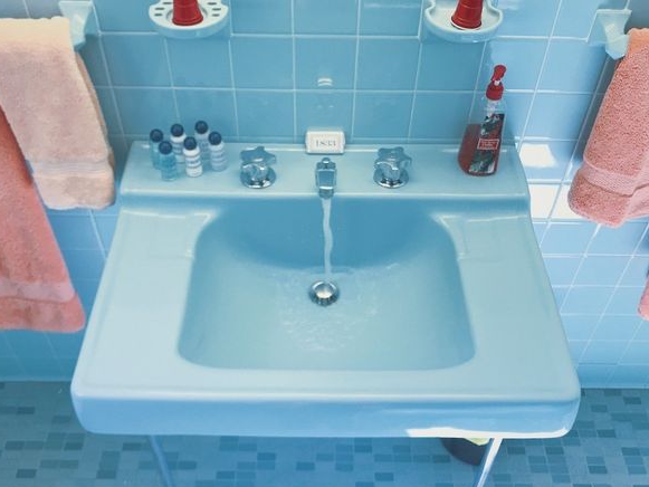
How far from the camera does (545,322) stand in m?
1.08

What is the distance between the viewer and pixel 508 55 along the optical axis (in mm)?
1177

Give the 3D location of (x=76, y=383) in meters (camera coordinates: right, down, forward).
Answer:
(-0.36, 0.21, 0.98)

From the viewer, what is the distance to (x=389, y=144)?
1325mm

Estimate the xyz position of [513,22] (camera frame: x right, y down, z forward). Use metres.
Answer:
(0.32, -0.37, 1.13)

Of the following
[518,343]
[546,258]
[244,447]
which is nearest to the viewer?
[518,343]

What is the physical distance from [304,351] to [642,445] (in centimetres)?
120

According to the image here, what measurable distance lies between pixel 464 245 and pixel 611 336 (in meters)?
0.82

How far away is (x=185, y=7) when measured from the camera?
1.02 meters

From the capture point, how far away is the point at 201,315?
1172 millimetres

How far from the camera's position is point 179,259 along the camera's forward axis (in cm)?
118

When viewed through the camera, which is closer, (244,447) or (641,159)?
(641,159)

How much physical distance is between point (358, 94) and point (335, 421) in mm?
590

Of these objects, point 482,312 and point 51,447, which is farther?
point 51,447

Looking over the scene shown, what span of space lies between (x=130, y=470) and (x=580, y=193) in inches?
53.1

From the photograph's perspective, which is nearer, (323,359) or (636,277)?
(323,359)

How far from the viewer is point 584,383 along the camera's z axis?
1.99 metres

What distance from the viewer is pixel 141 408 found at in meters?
0.99

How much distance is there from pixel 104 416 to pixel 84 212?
0.59 metres

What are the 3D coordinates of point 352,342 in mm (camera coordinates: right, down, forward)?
(53, 186, 1264)

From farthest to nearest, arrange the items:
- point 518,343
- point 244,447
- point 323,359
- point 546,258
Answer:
point 244,447 > point 546,258 > point 323,359 > point 518,343

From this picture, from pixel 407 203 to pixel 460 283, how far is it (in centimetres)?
19

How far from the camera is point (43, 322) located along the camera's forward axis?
154 centimetres
